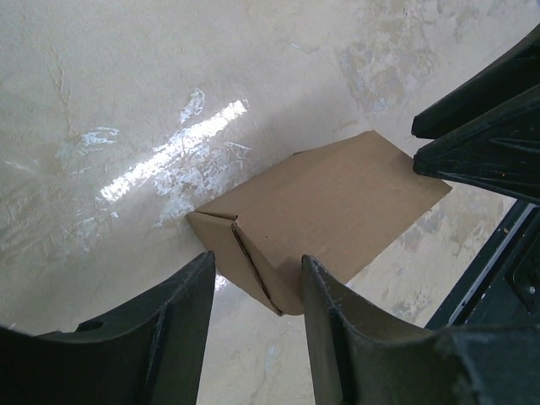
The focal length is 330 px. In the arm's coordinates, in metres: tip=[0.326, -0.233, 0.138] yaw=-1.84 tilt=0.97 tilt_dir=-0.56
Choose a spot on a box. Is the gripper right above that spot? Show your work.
Box: pixel (336, 202)
Spot straight below the gripper: (240, 255)
Error right in the image: about 0.046 m
Error up in the image: about 0.027 m
Image right, in the arm's axes = (cos(yaw), sin(yaw)) = (cos(-1.84), sin(-1.84)) = (-0.266, -0.964)
Image up, in the arm's axes = (-sin(yaw), cos(yaw)) = (0.964, -0.266)
Move = error right * image right + error up * image up = 0.046 * (-0.266, -0.964) + 0.027 * (0.964, -0.266) = (0.014, -0.052) m
Target = tip + move = (0.326, -0.233) + (0.014, -0.052) = (0.340, -0.285) m
Distance to move = sqrt(0.014^2 + (-0.052)^2) = 0.054 m
Lined up (within 0.02 m)? 0.054 >= 0.02, so no
